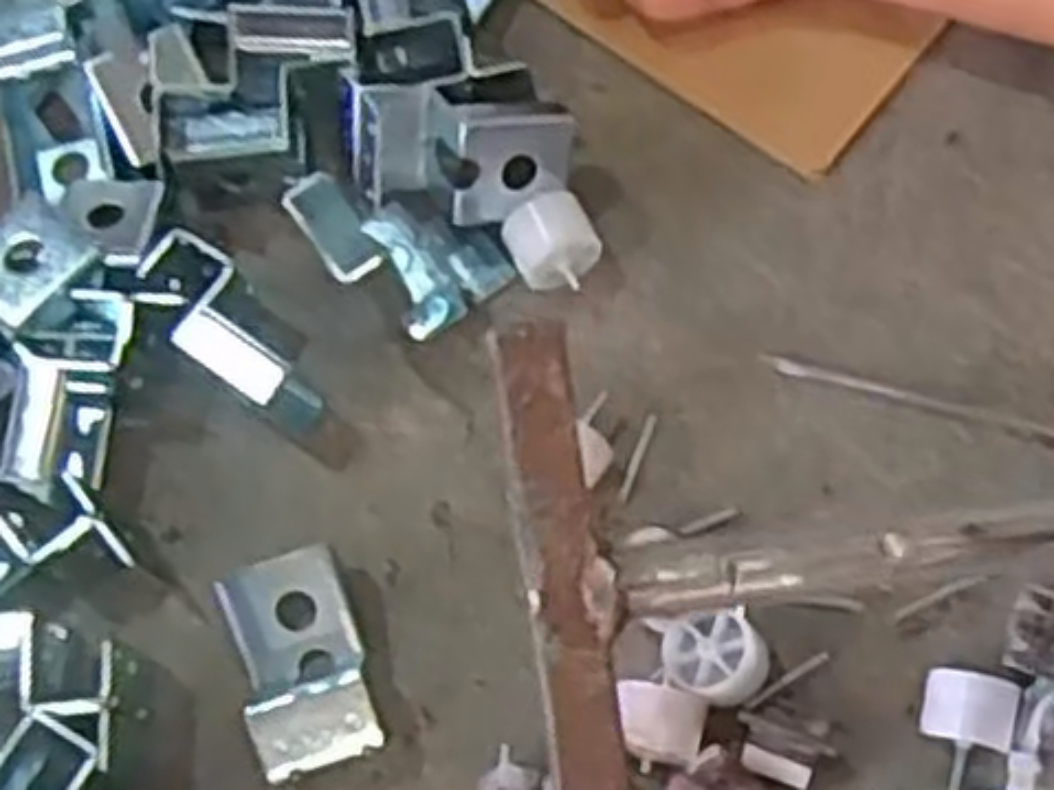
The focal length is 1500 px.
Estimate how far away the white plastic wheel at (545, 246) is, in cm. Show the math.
Opposite edges: (551, 188), (551, 293)
True size ≈ 4.3 cm
Apparent size = 293 - 188 = 105 px
Depth = focal length × true size / apparent size = 1500 × 4.3 / 105 = 61.4 cm
